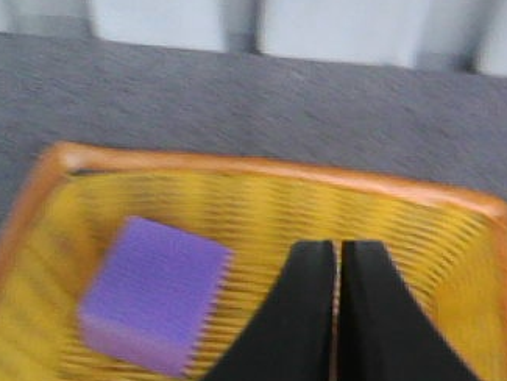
The physical width of the purple block comes out to 6 centimetres.
The purple block lies at roughly 40 centimetres from the camera.
